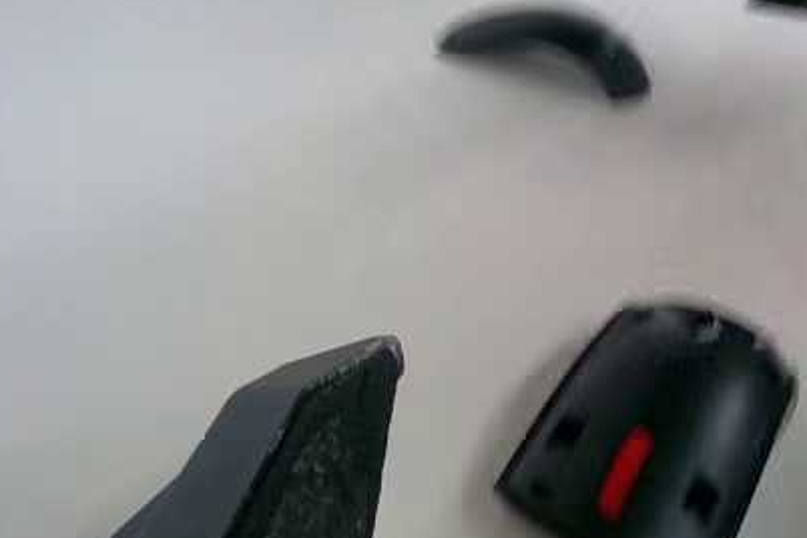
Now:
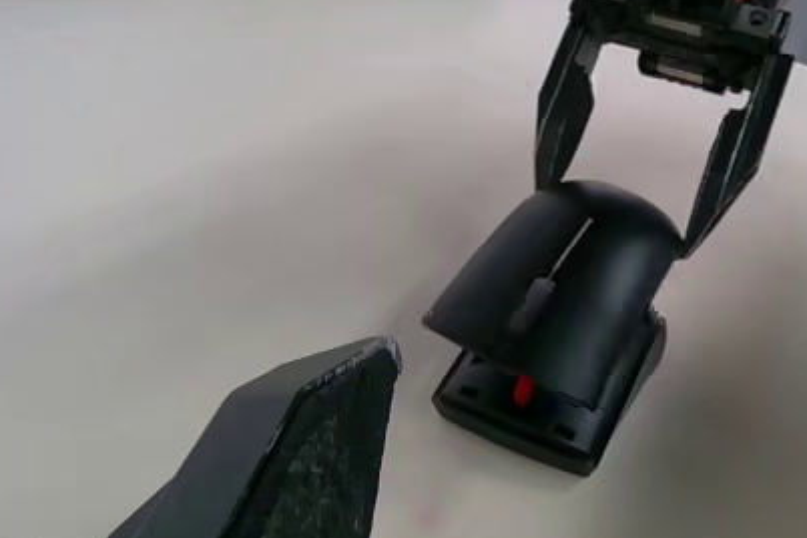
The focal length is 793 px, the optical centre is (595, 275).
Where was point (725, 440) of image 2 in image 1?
out of view
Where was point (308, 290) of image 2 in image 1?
[355, 327]
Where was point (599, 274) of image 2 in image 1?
moved
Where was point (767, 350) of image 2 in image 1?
out of view
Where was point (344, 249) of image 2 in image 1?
[401, 268]
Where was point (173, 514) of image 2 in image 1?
on the gripper
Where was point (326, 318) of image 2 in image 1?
hidden
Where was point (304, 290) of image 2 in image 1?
[351, 327]
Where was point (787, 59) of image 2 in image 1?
moved
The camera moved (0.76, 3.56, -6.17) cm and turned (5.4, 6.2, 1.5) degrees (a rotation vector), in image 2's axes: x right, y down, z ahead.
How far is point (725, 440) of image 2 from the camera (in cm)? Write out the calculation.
Same point in image 1: out of view, so can't triangulate
Depth by eye ≈ 26.9 cm
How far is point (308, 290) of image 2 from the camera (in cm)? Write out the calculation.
Same point in image 1: (355, 327)
Lens distortion: small
Corrected for the turn = (355, 327) rotated by (-5.4, -6.2, -1.5) degrees = (257, 414)
Disparity in y = 414 - 290 = 124 px
Pixels from centre = 414 - 275 = 139 px
Depth = (focal length * move down - pixels from centre * move ahead) / disparity = (793 * 3.56 - 139 * (-6.17)) / 124 = (2823.08 - (-857.63)) / 124 = 3680.71 / 124 = 29.7 cm
